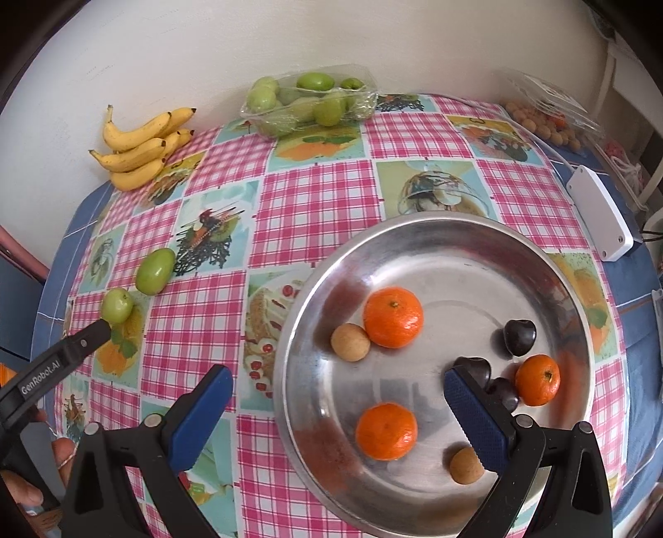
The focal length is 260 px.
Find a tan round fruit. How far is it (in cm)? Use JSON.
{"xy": [351, 342], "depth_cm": 16.1}
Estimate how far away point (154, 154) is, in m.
0.30
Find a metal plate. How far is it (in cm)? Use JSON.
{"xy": [475, 275], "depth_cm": 18.4}
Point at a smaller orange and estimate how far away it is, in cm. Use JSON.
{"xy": [537, 376], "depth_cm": 12.4}
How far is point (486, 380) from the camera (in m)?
0.14
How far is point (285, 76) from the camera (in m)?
0.28
